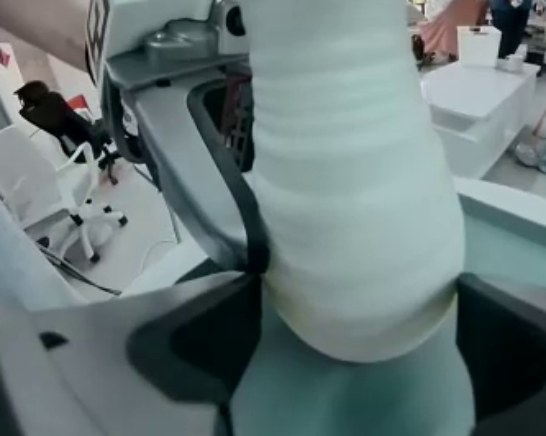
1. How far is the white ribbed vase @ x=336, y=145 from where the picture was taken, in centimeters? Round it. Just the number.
6
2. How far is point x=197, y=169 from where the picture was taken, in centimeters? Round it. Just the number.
9
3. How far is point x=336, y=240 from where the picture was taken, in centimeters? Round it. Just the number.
7
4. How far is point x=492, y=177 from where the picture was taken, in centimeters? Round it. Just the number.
87
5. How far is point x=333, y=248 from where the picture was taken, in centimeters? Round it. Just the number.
7
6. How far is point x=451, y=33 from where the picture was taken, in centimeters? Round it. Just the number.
149
